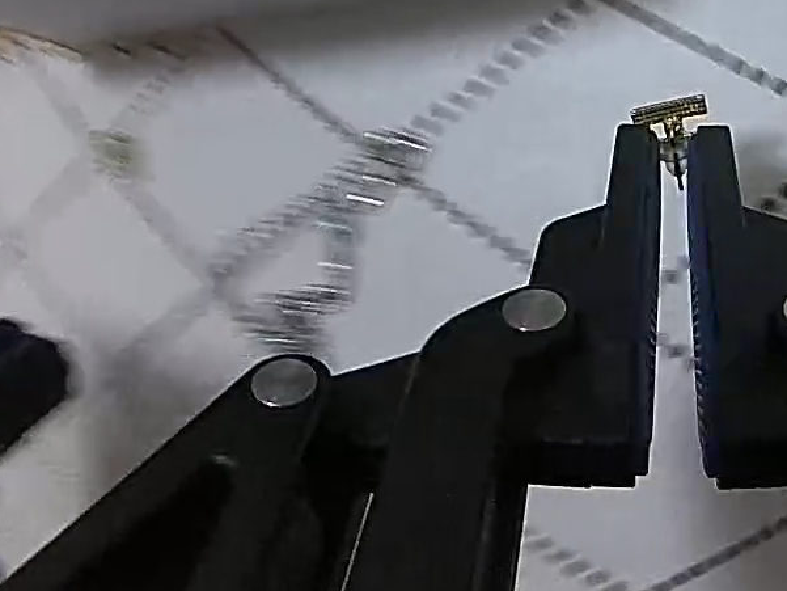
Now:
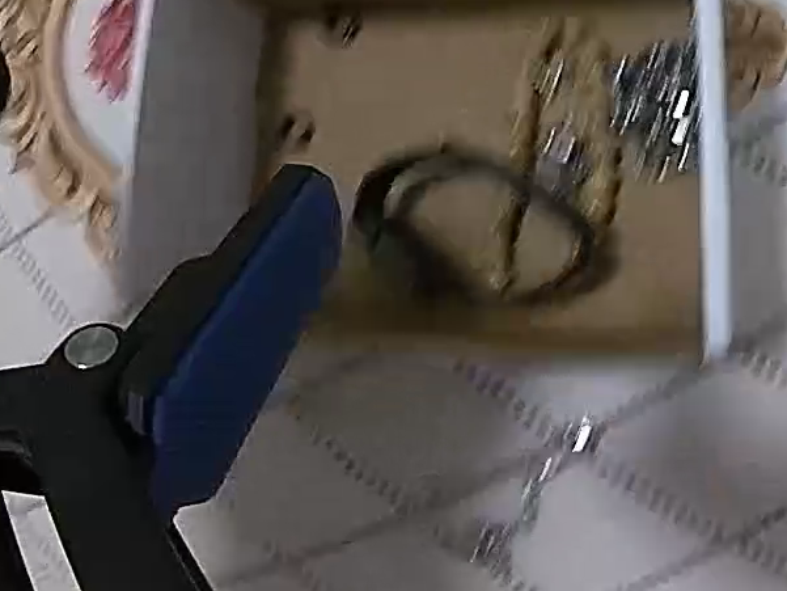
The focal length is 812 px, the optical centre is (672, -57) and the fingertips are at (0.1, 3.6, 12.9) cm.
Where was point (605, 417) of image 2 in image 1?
[432, 117]
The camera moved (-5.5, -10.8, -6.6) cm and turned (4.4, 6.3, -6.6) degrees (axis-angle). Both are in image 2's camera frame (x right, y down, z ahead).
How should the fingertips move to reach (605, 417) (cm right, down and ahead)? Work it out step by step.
In image 1: (432, 117)
Lens distortion: noticeable, but triangulation still works here
Corrected for the turn = (432, 117) rotated by (-4.4, -6.3, 6.6) degrees = (302, 156)
Disparity in x = 302 - 605 = -303 px
Pixels from centre = 302 - 672 = -370 px
Depth = (focal length * move right - pixels from centre * move ahead) / disparity = (812 * (-5.5) - (-370) * (-6.6)) / (-303) = (-4466 - 2442) / (-303) = -6908 / (-303) = 22.8 cm
Right of the camera ~ -2.2 cm
Down from the camera ~ 15.2 cm
Offset = (right, down, depth) - fingertips = (-2.2, 15.2, 22.8) - (0.1, 3.6, 12.9) = (-2.3, 11.6, 9.9) cm
Would the fingertips close on that exact spot? no
